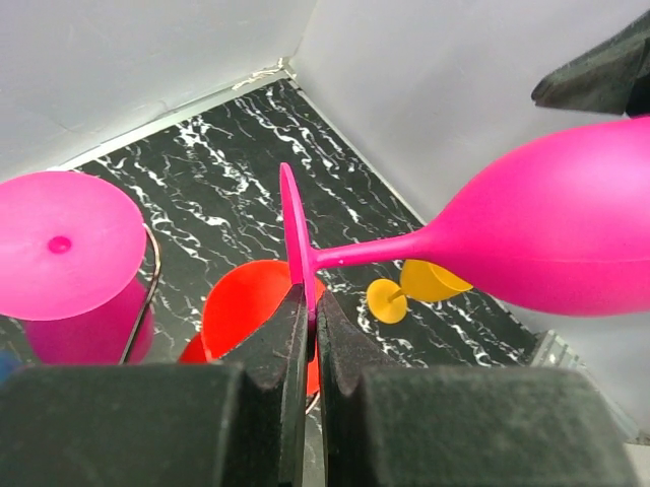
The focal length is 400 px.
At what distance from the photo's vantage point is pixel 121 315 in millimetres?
259

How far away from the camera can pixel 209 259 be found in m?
0.565

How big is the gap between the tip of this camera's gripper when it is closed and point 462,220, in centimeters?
6.4

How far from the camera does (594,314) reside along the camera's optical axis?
149mm

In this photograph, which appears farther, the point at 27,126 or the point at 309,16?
the point at 309,16

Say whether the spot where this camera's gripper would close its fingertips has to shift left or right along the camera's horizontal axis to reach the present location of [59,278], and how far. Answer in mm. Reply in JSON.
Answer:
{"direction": "left", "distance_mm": 112}

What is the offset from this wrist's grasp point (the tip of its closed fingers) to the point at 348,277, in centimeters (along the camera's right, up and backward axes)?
(5.2, -3.1, -49.0)

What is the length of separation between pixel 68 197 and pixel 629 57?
278mm

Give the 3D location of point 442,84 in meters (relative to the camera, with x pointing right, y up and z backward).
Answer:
(0.199, 0.258, -0.633)

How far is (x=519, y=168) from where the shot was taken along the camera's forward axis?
147 mm

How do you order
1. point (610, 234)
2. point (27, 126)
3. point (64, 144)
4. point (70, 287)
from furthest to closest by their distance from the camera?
point (64, 144)
point (27, 126)
point (70, 287)
point (610, 234)

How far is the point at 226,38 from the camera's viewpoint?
2.103ft

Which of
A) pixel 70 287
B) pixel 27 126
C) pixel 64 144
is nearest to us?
pixel 70 287

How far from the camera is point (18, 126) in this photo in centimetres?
47.3

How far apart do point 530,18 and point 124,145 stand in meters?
0.601

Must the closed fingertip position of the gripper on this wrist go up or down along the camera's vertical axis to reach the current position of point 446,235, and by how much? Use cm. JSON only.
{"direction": "up", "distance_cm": 2.3}

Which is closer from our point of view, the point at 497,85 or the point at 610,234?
the point at 610,234

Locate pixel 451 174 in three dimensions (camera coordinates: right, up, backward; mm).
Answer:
(237, 128, -703)

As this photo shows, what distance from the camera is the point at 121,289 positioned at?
7.16 inches

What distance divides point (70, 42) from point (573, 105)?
0.504 m

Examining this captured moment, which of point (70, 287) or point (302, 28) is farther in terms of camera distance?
point (302, 28)

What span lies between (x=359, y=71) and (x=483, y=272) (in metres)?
0.667

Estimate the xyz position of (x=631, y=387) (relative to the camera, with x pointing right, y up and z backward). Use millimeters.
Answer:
(572, -257, -717)

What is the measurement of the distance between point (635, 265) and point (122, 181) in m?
0.589

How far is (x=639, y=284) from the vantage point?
0.135 metres

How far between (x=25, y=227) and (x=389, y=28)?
2.098ft

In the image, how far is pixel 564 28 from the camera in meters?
0.515
